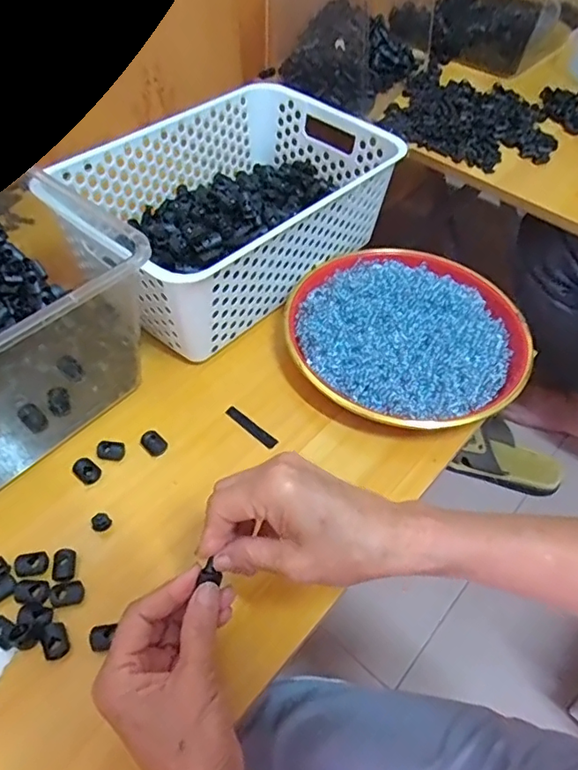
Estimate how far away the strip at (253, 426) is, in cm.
45.6
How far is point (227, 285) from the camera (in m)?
0.494
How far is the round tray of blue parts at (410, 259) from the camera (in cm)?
50.6
